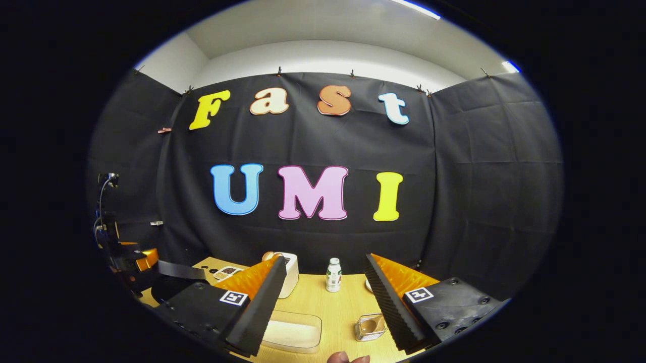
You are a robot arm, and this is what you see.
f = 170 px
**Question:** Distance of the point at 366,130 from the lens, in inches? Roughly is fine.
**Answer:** 36in

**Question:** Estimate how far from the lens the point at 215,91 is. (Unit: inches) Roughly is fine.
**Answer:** 30in

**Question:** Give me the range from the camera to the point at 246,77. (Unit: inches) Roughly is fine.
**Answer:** 31in

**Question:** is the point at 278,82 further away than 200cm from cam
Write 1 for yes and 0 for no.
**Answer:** 0

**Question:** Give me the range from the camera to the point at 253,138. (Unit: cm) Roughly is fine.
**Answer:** 81cm

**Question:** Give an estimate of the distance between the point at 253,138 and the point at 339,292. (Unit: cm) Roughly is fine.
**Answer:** 98cm

